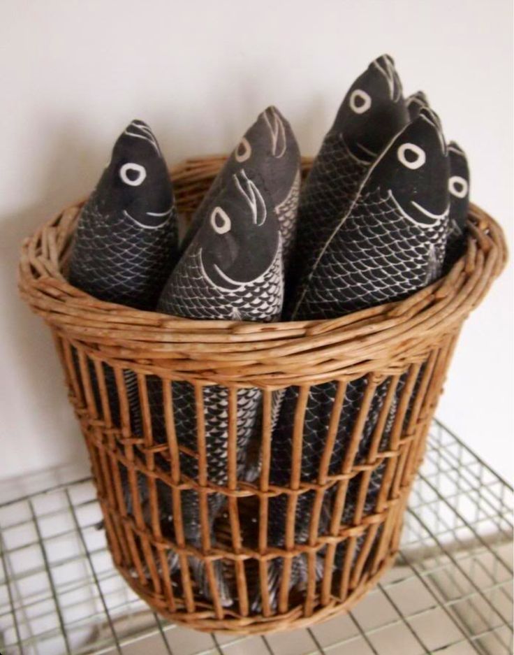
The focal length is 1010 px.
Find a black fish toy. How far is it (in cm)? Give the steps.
Pixel: (362, 280)
Endpoints: (254, 605), (432, 112)
Size in the image = √((432 − 254)² + (605 − 112)²) = 524 px
True size ≈ 33.4 cm
Depth = focal length × true size / size in the image = 1010 × 33.4 / 524 = 64.4 cm
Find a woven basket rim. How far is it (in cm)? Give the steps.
Pixel: (255, 337)
Endpoints: (21, 296), (465, 317)
Size in the image = √((465 − 21)² + (317 − 296)²) = 444 px
True size ≈ 26.6 cm
Depth = focal length × true size / size in the image = 1010 × 26.6 / 444 = 60.5 cm
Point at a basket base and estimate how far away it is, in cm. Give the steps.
Pixel: (257, 621)
Endpoints: (152, 609), (389, 569)
Size in the image = √((389 − 152)² + (609 − 569)²) = 240 px
True size ≈ 17.5 cm
Depth = focal length × true size / size in the image = 1010 × 17.5 / 240 = 73.6 cm
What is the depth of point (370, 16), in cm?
82.9
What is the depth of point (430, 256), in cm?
64.2
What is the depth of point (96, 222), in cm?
66.9
